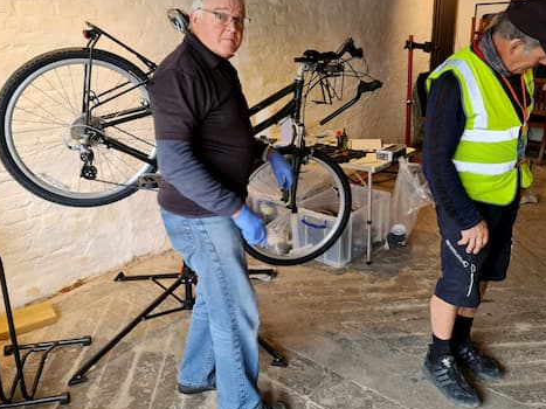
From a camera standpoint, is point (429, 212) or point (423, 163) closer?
point (423, 163)

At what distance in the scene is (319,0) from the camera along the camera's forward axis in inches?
162

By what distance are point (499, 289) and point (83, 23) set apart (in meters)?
2.71

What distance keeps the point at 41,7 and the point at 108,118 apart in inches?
33.4

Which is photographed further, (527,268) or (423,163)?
(527,268)

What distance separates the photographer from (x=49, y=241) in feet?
9.20

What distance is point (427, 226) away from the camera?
12.3ft

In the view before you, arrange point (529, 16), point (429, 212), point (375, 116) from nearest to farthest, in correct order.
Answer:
point (529, 16)
point (429, 212)
point (375, 116)

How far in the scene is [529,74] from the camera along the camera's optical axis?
68.6 inches

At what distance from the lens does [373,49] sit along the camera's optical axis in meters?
5.00

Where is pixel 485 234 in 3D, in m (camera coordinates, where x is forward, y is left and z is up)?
(1.67, -0.73, -0.10)

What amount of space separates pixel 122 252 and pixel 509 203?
2.30 metres

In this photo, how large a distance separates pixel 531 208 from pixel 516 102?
9.08 feet

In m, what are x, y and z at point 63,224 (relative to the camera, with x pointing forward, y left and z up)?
(2.84, 1.15, -0.11)

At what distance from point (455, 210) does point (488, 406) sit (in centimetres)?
87

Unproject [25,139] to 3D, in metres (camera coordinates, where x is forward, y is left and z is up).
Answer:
(2.55, 1.23, 0.33)

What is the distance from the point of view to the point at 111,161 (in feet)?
9.66

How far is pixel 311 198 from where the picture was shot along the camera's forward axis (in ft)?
10.6

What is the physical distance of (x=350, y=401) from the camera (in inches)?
79.3

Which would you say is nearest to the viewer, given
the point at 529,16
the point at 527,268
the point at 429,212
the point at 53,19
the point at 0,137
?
the point at 529,16

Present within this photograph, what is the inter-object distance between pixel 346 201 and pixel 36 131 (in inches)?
66.3

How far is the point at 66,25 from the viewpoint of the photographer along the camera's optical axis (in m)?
2.56

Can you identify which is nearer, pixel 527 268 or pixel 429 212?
pixel 527 268
